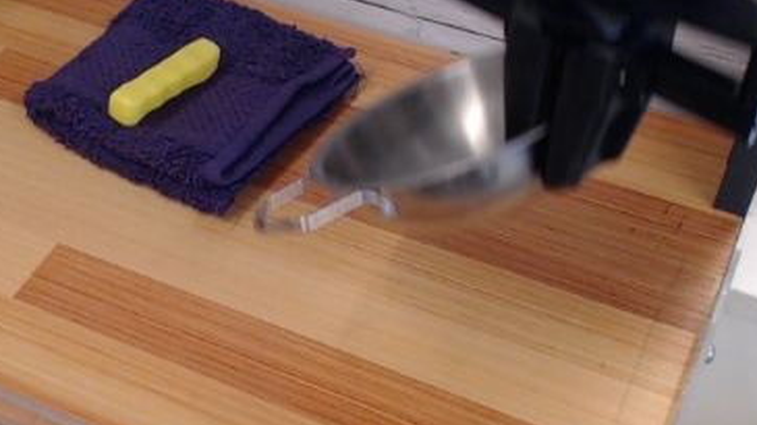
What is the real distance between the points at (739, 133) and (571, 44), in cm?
5.1
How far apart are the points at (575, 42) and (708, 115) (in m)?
0.041
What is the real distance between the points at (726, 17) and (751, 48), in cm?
1.1
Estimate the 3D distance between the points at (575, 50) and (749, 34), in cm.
5.1
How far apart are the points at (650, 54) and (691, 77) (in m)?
0.013
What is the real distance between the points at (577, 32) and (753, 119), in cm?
5.2
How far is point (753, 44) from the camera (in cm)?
30.0
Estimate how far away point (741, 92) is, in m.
0.312
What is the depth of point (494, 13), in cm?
36.0
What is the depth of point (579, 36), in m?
0.340
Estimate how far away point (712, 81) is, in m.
0.318
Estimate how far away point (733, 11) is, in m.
0.310
